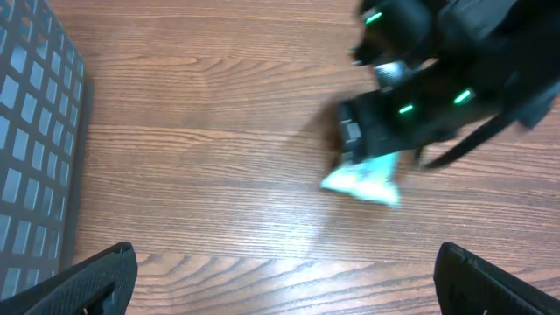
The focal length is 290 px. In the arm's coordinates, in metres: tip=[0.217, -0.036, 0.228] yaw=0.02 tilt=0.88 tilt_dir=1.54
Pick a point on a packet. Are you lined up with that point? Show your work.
Packet: at (363, 178)
Going straight down, the gripper lands at: (266, 277)
Gap right in the picture ≈ 0.110 m
Gap up in the picture ≈ 0.106 m
Picture right, in the arm's axes = (cos(yaw), sin(yaw)) = (cos(0.02), sin(0.02)) = (1.000, 0.020)
Picture up, in the arm's axes = (-sin(yaw), cos(yaw)) = (-0.020, 1.000)
Move = gap right × picture right + gap up × picture up = 0.110 × (1.000, 0.020) + 0.106 × (-0.020, 1.000) = (0.108, 0.108) m
Target = tip + move = (0.217, -0.036) + (0.108, 0.108) = (0.325, 0.072) m
Distance to move = √(0.108² + 0.108²) = 0.153 m
Lined up (within 0.02 m)? 0.153 ≥ 0.02, so no
